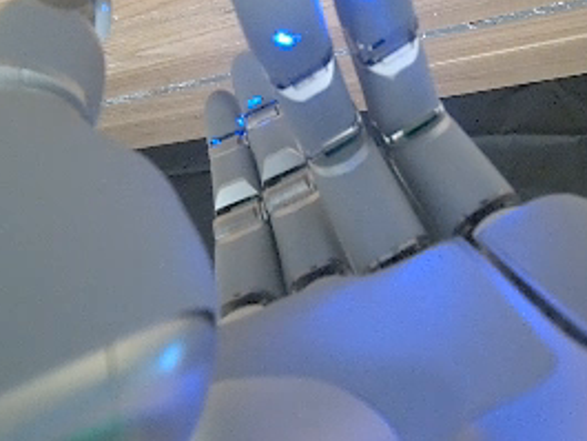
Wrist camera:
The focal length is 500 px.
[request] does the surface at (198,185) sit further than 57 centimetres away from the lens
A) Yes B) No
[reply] A
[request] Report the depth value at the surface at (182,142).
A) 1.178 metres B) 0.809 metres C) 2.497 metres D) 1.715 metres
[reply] B
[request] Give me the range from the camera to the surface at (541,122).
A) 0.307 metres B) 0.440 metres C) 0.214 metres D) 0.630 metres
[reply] D
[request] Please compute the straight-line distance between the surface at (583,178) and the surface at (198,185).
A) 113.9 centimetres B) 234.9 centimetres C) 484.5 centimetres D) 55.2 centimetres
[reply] D
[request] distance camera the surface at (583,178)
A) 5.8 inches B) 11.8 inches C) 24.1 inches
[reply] C
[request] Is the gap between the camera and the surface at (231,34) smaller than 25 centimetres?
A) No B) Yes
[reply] A
